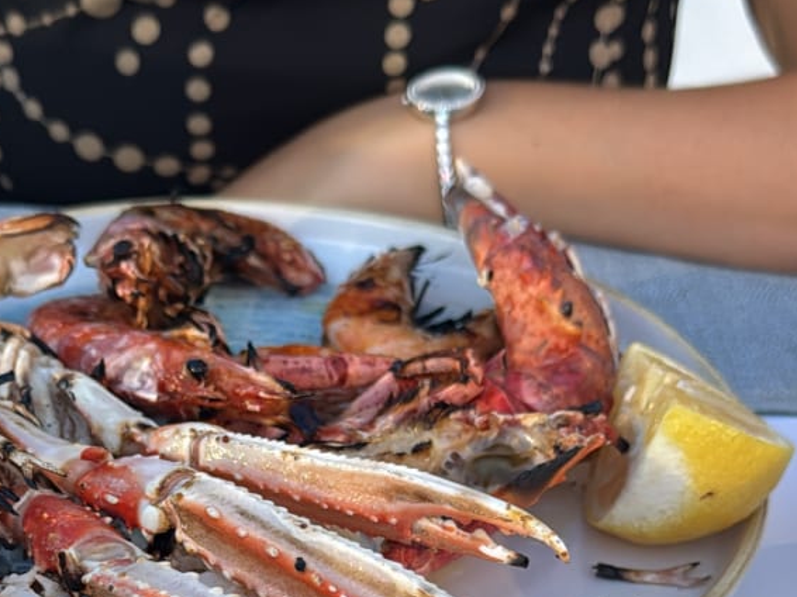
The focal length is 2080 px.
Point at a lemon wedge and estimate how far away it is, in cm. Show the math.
Pixel: (679, 456)
Edge pixels: (587, 486), (772, 428)
Apparent size = sqrt((772 - 587)**2 + (486 - 428)**2) = 194 px
Physical size ~ 5.3 cm
Depth = focal length * physical size / apparent size = 2080 * 5.3 / 194 = 56.8 cm
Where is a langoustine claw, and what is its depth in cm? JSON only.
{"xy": [289, 565], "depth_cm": 49.6}
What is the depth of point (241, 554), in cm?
50.7
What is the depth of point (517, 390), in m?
0.60
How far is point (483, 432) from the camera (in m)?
0.57
